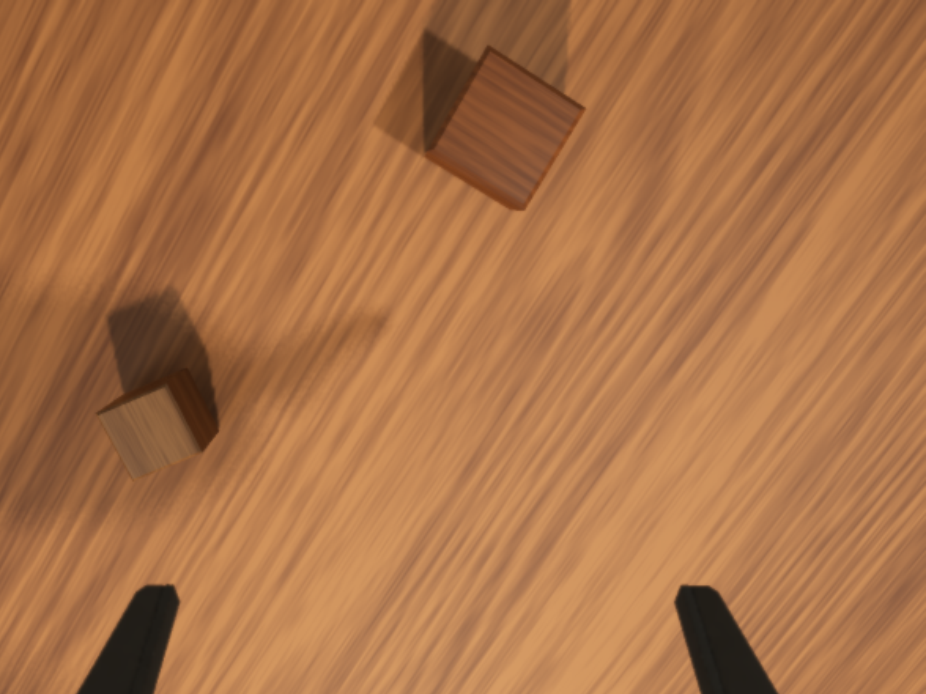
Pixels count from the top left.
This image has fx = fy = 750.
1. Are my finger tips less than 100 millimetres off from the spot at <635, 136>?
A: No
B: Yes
A
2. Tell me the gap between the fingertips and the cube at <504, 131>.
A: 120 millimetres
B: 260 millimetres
A
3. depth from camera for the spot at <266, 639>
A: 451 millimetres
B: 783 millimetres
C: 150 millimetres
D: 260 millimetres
D
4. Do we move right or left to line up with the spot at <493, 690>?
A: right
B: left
A
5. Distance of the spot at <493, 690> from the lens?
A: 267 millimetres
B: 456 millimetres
A
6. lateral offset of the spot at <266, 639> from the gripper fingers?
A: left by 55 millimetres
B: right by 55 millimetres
A
